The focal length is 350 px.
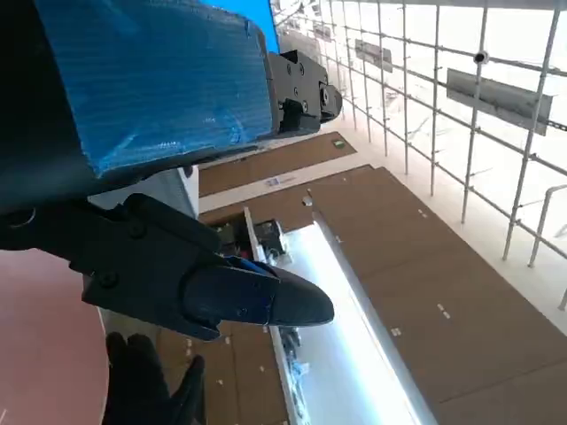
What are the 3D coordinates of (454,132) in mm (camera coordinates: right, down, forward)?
(1378, -658, 2757)

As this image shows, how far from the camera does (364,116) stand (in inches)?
164.37

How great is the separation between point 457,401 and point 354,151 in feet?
8.879

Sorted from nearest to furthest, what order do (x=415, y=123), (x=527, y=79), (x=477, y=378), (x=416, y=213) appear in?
(x=477, y=378), (x=527, y=79), (x=416, y=213), (x=415, y=123)

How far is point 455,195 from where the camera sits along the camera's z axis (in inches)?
111.79

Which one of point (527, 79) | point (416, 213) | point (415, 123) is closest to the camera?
point (527, 79)

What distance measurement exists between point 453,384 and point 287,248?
150.2cm

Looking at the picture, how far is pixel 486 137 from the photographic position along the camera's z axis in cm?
246.0

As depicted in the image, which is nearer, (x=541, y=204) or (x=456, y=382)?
(x=456, y=382)

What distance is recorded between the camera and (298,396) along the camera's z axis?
1.852m

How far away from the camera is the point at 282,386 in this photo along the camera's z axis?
1.832 meters

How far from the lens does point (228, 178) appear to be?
3.761 m

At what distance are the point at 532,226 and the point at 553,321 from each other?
2.224 ft

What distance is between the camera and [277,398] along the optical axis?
1.785 metres

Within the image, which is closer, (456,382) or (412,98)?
(456,382)

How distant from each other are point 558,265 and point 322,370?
1.581 meters

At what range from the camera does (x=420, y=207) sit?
270.4 cm

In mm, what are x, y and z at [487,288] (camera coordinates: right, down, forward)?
(1196, 428, 2007)

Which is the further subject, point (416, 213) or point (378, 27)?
point (378, 27)

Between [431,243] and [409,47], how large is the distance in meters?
1.809

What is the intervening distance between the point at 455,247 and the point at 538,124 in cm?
87.4

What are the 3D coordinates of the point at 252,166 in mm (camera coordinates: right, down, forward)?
(-337, -531, 3866)

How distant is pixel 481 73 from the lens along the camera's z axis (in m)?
2.340
